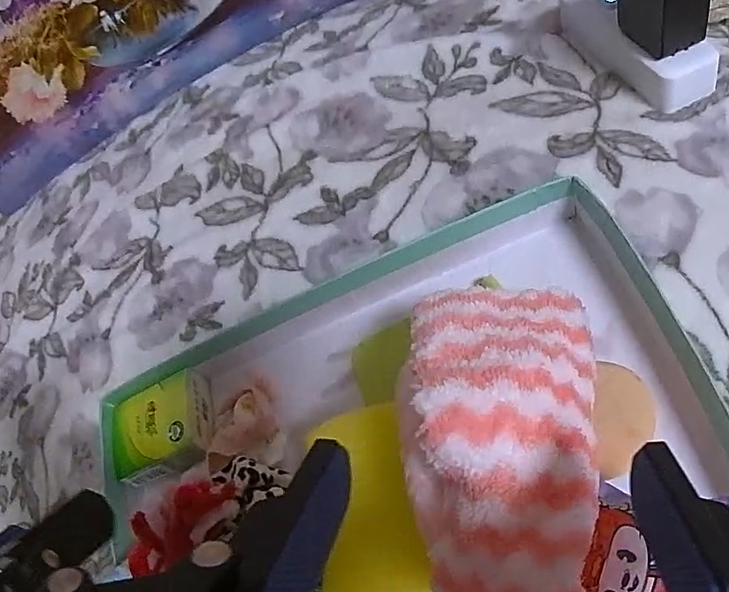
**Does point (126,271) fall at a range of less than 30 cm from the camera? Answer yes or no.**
No.

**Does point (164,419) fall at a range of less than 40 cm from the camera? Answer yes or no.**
Yes.

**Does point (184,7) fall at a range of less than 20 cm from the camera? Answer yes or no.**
No.

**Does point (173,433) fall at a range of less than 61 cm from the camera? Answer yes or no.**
Yes.

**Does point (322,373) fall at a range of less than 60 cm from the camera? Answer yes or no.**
Yes.

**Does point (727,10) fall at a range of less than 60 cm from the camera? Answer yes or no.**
Yes.

